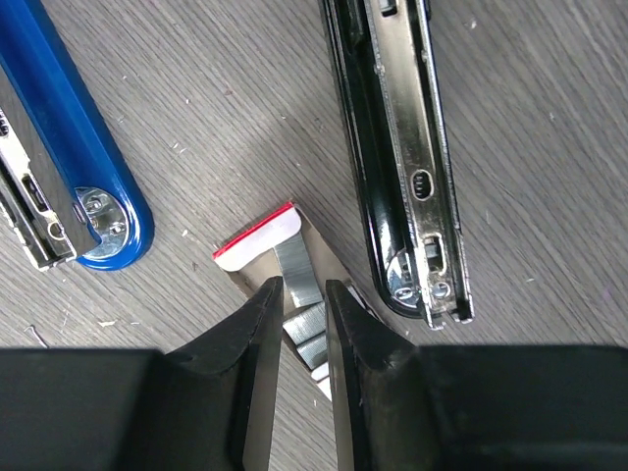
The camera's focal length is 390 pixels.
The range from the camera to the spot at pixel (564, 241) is 0.156 m.
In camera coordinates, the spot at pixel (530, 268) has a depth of 0.160 m.
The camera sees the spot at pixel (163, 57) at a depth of 0.136 m.
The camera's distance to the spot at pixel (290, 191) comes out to 0.151 m.
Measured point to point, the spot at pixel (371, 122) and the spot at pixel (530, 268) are 0.094 m apart.
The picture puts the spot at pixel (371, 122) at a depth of 0.129 m.
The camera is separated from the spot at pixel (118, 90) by 0.139 m.
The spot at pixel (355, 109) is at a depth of 0.131 m.
